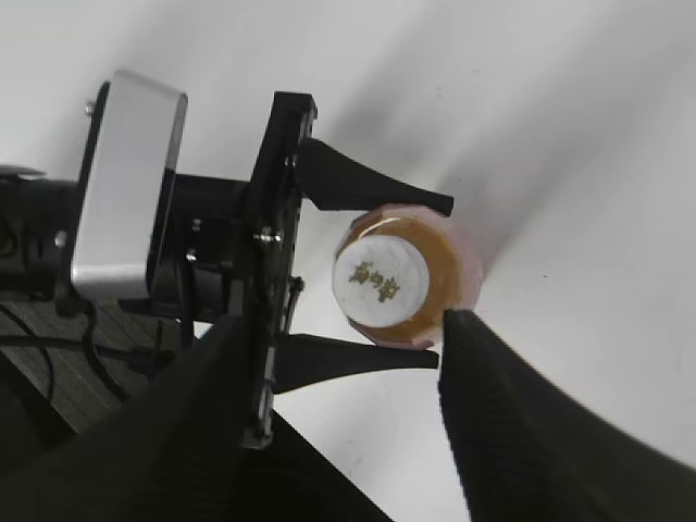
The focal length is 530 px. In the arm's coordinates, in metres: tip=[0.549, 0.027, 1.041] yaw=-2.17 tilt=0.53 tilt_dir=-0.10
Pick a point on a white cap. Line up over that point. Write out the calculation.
White cap: at (381, 271)
Spot straight below the gripper: (384, 326)
Offset right in the image ~ 0.000 m
Offset up in the image ~ 0.017 m
Image right, in the arm's axes = (cos(yaw), sin(yaw)) = (cos(-2.17), sin(-2.17)) = (-0.564, -0.826)
Image up, in the arm's axes = (-sin(yaw), cos(yaw)) = (0.826, -0.564)
Move = offset right * image right + offset up * image up = 0.000 * (-0.564, -0.826) + 0.017 * (0.826, -0.564) = (0.014, -0.010) m
Goal = tip + move = (0.549, 0.027) + (0.014, -0.010) = (0.563, 0.017) m
Distance to move = sqrt(0.014**2 + (-0.010)**2) = 0.017 m
Already lined up (within 0.02 m)? 0.017 < 0.02, so yes
